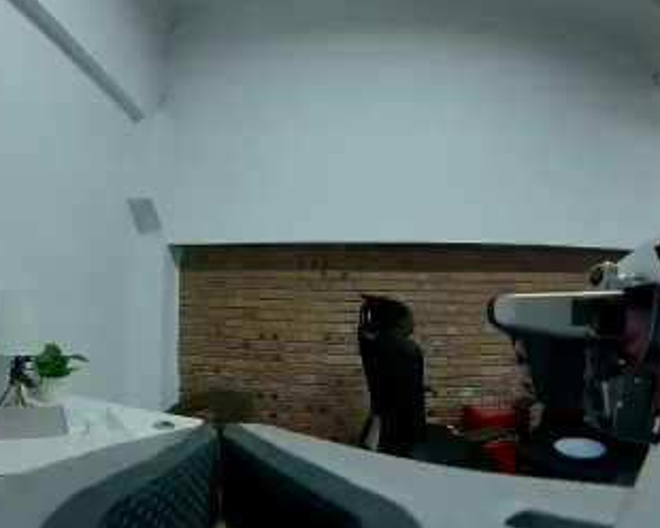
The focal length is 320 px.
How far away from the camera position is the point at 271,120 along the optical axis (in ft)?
5.70

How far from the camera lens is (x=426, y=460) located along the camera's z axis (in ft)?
4.01

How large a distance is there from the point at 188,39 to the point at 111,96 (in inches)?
34.42

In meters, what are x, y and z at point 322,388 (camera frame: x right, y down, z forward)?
(-0.018, 0.705, 1.802)

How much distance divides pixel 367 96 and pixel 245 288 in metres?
1.32

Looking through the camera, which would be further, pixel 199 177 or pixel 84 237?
pixel 199 177

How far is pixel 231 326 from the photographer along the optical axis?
5.822 feet

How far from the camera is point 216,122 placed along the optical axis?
5.570 ft

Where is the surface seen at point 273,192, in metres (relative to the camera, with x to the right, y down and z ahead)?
(-0.289, -0.386, 1.699)

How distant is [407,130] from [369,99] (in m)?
0.28

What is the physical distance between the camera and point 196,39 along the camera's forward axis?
1.76m

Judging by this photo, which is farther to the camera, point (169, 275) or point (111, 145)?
point (169, 275)

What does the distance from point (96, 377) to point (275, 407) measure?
1.02 m

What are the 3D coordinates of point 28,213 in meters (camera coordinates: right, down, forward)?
(-0.973, -0.183, 0.743)

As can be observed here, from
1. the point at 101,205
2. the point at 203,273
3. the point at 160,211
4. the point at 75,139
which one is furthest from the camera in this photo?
the point at 203,273

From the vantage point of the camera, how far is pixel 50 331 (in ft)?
2.79

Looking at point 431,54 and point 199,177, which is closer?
point 199,177

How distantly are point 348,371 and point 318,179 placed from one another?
3.507 feet

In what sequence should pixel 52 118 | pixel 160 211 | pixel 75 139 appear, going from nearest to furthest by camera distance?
pixel 52 118
pixel 75 139
pixel 160 211

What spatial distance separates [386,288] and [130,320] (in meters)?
1.44

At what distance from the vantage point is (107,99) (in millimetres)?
1185

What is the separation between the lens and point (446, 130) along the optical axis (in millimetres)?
1874

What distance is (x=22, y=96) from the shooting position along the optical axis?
26.14 inches
